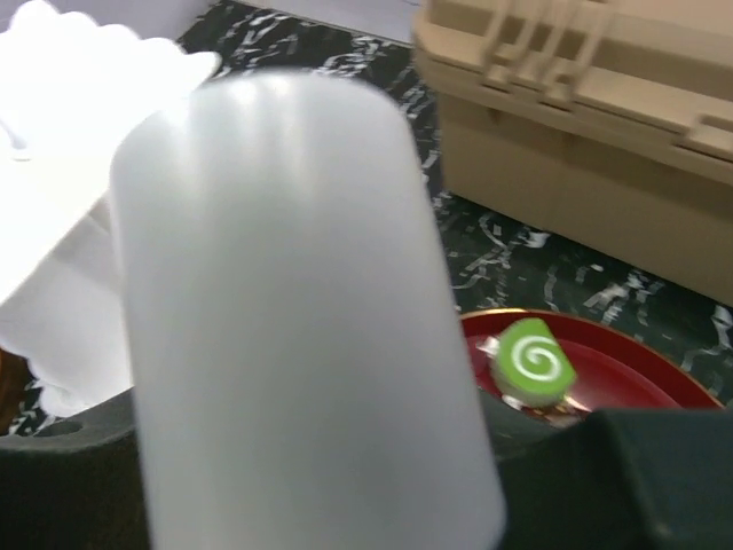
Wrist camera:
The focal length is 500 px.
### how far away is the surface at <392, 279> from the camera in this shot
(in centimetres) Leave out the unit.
7

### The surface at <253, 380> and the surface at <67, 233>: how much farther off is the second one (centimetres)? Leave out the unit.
13

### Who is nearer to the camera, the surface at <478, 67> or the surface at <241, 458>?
surface at <241, 458>

